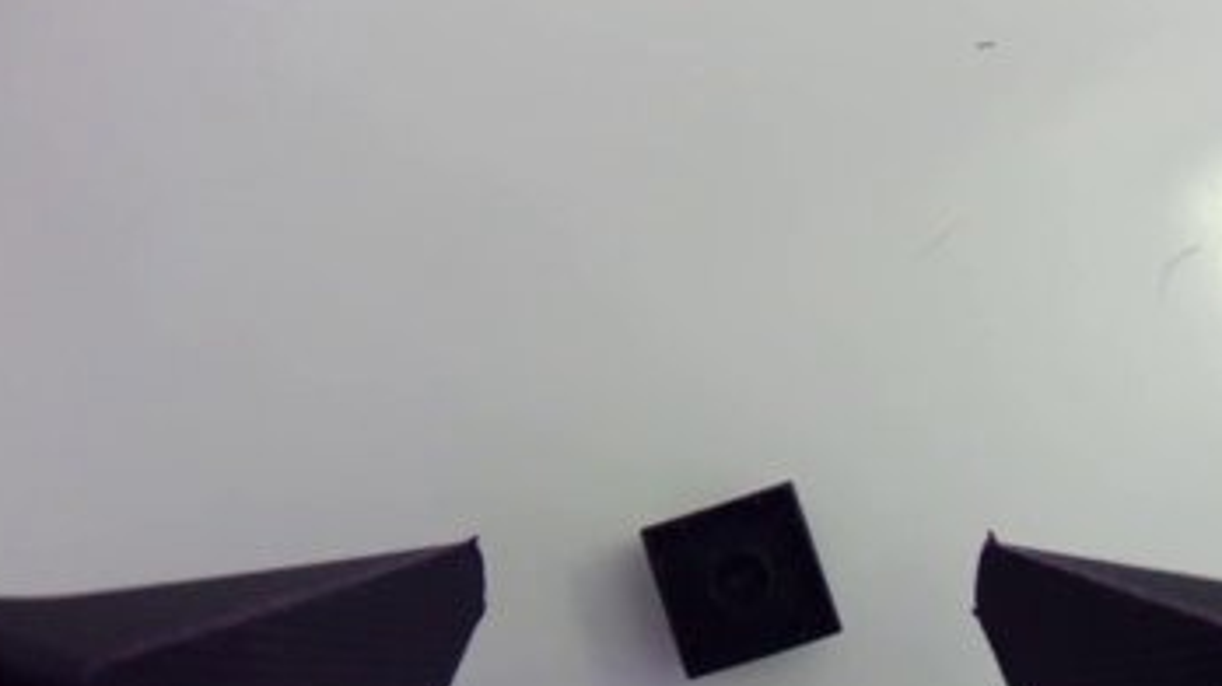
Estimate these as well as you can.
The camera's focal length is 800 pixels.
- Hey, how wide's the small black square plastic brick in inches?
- 1.2 in
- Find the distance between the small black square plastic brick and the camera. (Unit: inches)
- 5.9 in
